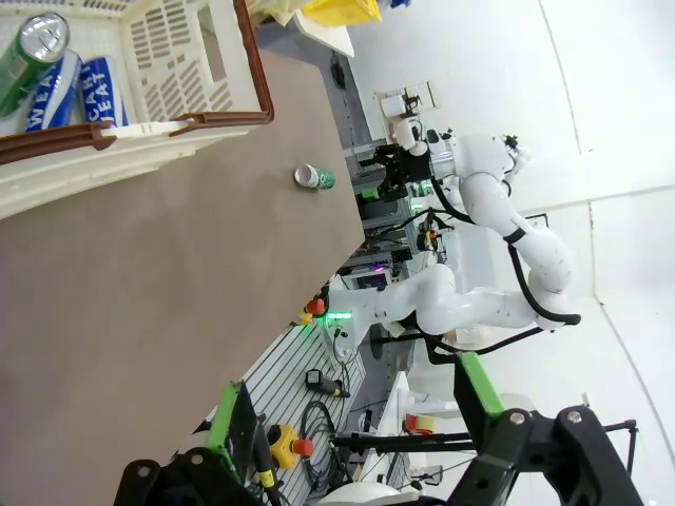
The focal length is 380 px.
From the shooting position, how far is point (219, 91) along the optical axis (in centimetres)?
40.1

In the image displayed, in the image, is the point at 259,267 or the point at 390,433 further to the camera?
the point at 390,433

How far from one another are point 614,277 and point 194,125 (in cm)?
522.3

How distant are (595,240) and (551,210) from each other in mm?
710

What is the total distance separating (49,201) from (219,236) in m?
0.305

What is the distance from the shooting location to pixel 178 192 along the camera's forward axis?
520 millimetres

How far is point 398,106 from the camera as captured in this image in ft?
9.080

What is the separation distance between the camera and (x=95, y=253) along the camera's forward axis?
1.242 ft

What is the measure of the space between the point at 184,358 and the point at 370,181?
2999mm

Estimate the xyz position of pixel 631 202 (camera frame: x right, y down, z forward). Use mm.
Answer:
(3488, -851, 3660)

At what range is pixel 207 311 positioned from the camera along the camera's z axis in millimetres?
552

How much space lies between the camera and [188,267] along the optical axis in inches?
20.62

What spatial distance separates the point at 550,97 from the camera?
3692 mm

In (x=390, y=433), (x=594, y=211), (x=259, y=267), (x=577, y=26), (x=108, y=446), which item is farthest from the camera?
(x=594, y=211)

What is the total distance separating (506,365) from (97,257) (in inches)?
155.80

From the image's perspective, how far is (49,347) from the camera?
306mm

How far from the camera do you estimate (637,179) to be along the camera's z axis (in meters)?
3.531

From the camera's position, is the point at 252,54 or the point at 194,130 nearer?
the point at 194,130

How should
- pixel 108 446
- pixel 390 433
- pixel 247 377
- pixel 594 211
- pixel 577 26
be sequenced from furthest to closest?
pixel 594 211
pixel 577 26
pixel 390 433
pixel 247 377
pixel 108 446

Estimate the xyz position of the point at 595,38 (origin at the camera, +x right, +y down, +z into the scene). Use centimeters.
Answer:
(289.1, -270.2, 309.6)

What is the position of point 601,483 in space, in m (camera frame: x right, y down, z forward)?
(0.065, 0.053, 0.070)

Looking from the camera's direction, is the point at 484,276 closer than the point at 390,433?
No

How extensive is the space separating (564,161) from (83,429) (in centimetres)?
488.2
